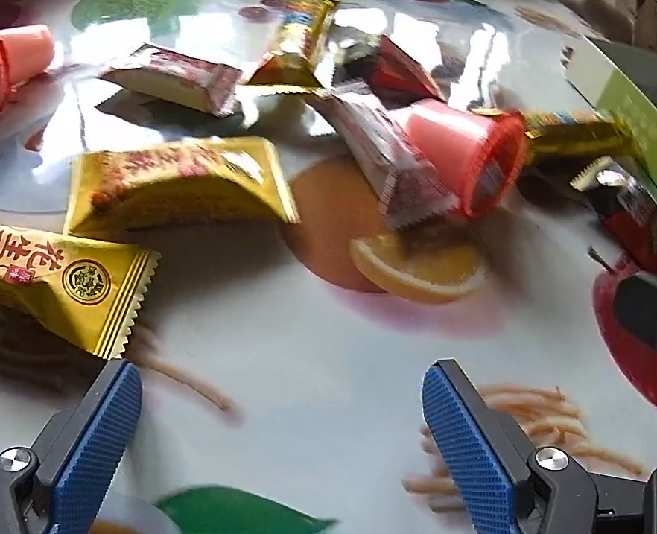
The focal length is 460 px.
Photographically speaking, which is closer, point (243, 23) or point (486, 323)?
point (486, 323)

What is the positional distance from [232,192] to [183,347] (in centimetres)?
5.4

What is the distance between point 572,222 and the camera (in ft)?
0.64

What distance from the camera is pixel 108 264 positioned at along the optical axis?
126 millimetres

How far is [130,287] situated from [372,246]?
3.31 inches

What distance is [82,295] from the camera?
0.387 feet

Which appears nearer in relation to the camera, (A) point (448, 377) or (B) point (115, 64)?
(A) point (448, 377)

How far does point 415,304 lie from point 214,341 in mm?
67

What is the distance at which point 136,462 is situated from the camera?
4.26 inches

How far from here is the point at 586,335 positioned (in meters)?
0.16

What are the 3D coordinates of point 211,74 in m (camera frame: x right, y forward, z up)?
(-0.050, 0.182, 0.084)

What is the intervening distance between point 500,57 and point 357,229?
0.20 metres

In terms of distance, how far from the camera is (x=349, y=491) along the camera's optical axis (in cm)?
11.5

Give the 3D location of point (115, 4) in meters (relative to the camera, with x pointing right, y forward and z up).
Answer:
(-0.139, 0.246, 0.177)

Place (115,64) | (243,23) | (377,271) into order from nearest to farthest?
1. (377,271)
2. (115,64)
3. (243,23)

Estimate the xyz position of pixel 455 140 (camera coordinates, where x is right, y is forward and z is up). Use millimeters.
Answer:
(48, 160, 46)

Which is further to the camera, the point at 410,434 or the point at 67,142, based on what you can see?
the point at 67,142

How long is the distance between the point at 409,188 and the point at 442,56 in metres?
0.15

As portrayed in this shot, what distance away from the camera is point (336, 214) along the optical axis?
0.554 feet

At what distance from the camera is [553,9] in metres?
0.40

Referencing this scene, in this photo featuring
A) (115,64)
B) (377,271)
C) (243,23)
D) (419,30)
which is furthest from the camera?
(419,30)

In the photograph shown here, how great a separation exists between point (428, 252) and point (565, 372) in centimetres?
6.9

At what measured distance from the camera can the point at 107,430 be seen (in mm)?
89
